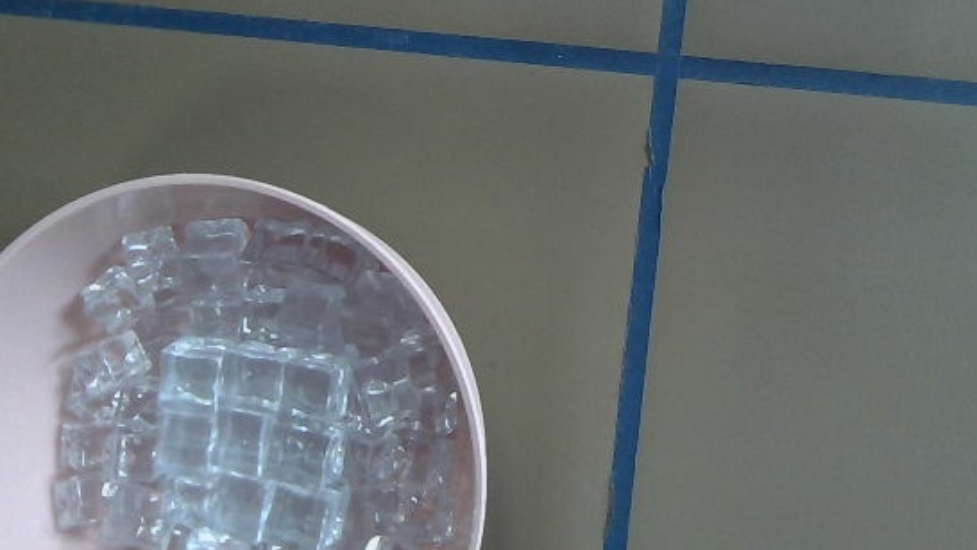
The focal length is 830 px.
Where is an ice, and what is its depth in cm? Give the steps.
Location: (77, 495)
Edge pixels: (54, 502), (104, 502)
Apparent span = 104 − 54 = 50 px
Actual span ≈ 2.1 cm
Distance = focal length × actual span / apparent span = 830 × 2.1 / 50 = 34.9 cm
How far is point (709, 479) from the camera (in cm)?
35.9
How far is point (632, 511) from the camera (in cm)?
36.1
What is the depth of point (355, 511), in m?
0.32
